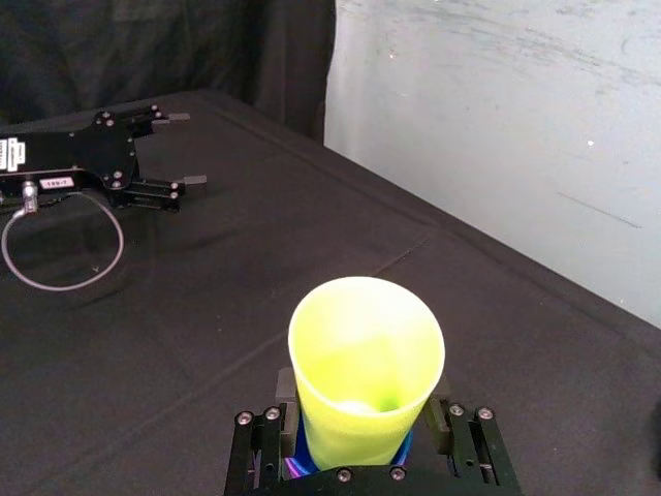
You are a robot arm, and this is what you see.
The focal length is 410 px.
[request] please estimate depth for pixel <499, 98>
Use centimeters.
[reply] ~65.8 cm.
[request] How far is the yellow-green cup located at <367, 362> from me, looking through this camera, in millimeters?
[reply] ~183 mm.
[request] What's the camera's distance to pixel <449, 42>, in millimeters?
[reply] ~685 mm.
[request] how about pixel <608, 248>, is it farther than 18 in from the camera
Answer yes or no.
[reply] Yes.
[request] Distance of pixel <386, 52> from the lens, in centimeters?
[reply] ~79.0 cm.
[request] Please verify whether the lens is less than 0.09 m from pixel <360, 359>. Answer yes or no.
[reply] No.
